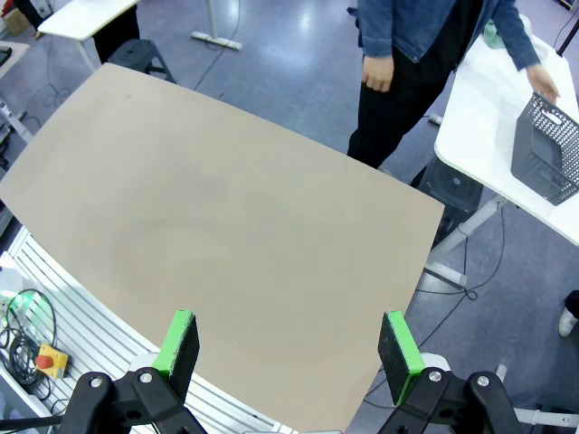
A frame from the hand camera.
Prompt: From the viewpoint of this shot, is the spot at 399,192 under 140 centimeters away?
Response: yes

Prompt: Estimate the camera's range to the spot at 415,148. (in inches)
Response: roughly 74.1 inches

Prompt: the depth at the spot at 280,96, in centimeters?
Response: roughly 203.5 centimeters

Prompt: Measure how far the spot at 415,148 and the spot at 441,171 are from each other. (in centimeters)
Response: roughly 62.7 centimeters

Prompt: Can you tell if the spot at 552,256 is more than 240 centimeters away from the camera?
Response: no

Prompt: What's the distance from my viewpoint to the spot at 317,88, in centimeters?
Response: roughly 207.1 centimeters

